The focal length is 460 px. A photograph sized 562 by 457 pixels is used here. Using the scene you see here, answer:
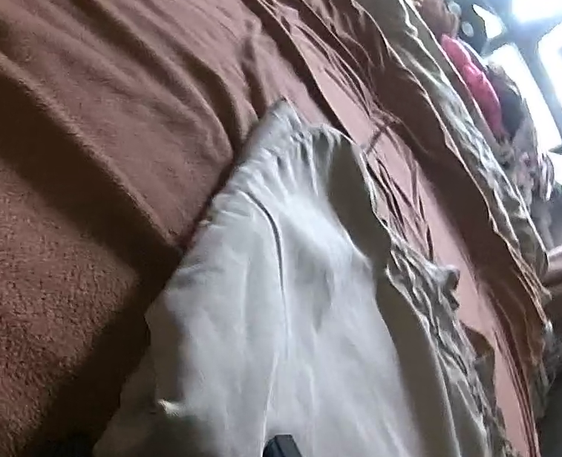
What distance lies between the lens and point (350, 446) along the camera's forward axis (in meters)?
0.173

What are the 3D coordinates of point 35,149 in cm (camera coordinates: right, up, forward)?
(-7.7, 2.9, 13.2)

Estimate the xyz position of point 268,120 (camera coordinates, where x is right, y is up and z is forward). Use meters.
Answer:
(-0.006, 0.065, 0.272)

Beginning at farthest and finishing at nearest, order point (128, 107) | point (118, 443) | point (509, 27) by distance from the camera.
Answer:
1. point (509, 27)
2. point (128, 107)
3. point (118, 443)

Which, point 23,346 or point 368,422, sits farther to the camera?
point 368,422

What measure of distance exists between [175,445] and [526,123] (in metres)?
2.033

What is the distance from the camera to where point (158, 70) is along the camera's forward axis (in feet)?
0.749

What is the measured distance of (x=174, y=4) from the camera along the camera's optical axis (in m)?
0.313

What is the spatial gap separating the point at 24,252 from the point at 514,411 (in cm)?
88.2

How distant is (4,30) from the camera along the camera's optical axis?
0.485 ft

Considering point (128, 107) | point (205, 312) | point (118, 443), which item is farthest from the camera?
point (128, 107)

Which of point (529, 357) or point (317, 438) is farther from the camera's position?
point (529, 357)

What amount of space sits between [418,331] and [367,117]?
47.0 centimetres

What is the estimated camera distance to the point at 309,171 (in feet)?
0.880

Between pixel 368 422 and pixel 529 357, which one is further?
pixel 529 357

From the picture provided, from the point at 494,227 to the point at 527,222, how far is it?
1.310 feet

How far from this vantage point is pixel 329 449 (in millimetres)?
159

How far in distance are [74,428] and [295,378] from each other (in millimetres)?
83

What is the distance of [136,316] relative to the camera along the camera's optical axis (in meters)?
0.131

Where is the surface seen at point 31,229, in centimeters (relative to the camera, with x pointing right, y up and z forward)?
(-6.9, 0.2, 11.5)

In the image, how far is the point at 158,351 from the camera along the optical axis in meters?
0.107

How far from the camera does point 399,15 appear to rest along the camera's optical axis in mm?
1057

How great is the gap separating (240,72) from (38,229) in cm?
25.9
